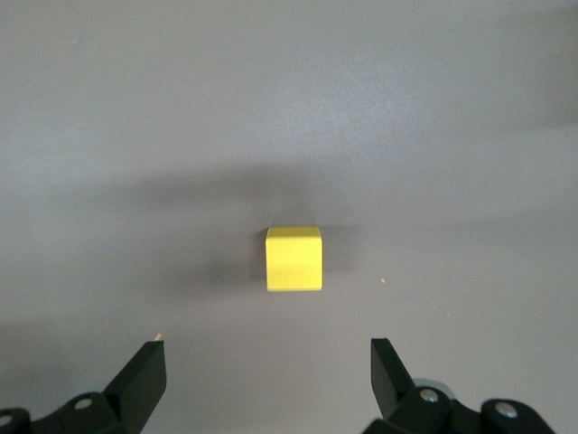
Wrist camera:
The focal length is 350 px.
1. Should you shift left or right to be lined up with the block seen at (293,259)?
right
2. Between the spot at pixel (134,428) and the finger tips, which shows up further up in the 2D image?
the finger tips
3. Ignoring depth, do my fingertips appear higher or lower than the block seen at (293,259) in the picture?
lower
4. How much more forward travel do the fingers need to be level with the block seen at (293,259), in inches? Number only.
5.8
